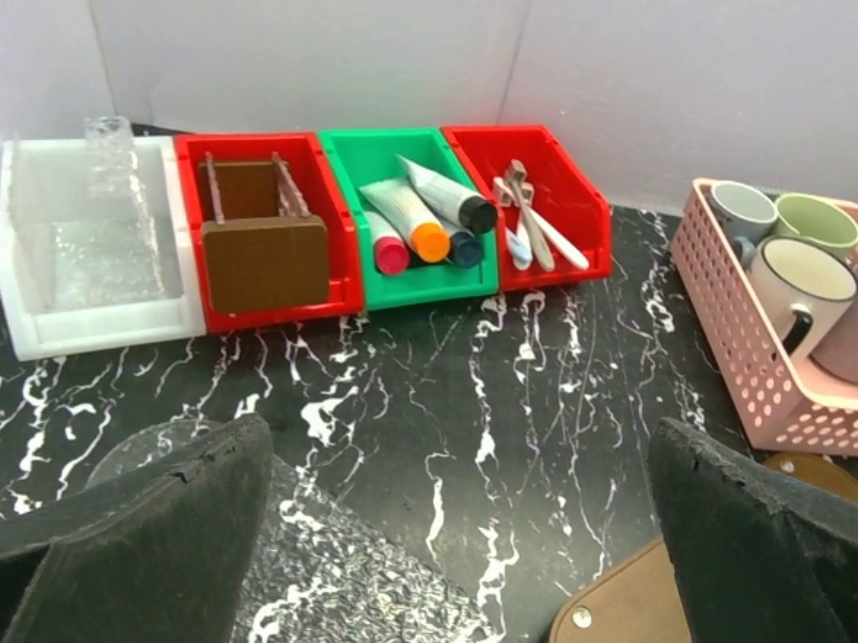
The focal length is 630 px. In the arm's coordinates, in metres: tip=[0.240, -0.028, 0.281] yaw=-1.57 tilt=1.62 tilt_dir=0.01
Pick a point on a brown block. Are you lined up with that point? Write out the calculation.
Brown block: at (267, 254)
Where the gripper would land if lowered straight down: below the picture
Offset right in the picture ≈ -0.100 m
Offset up in the picture ≈ 0.240 m
Picture right, in the arm's axes = (cos(yaw), sin(yaw)) = (cos(-1.57), sin(-1.57)) = (0.001, -1.000)
Picture up, in the arm's axes = (-sin(yaw), cos(yaw)) = (1.000, 0.001)
Move = offset right · picture right + offset up · picture up = -0.100 · (0.001, -1.000) + 0.240 · (1.000, 0.001) = (0.240, 0.100) m
Goal = tip + move = (0.240, -0.028) + (0.240, 0.100) = (0.480, 0.072) m
Length of the move = √(0.240² + 0.100²) = 0.260 m
Lined up (within 0.02 m)? 0.260 ≥ 0.02, so no
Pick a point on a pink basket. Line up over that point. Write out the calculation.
Pink basket: at (809, 411)
Where the gripper would land if lowered straight down: below the picture
Offset right in the picture ≈ 0.306 m
Offset up in the picture ≈ 0.202 m
Picture right, in the arm's axes = (cos(yaw), sin(yaw)) = (cos(-1.57), sin(-1.57)) = (0.001, -1.000)
Picture up, in the arm's axes = (-sin(yaw), cos(yaw)) = (1.000, 0.001)
Move = offset right · picture right + offset up · picture up = 0.306 · (0.001, -1.000) + 0.202 · (1.000, 0.001) = (0.202, -0.306) m
Goal = tip + move = (0.240, -0.028) + (0.202, -0.306) = (0.442, -0.334) m
Length of the move = √(0.202² + (-0.306)²) = 0.367 m
Already lined up (within 0.02 m)? 0.367 ≥ 0.02, so no
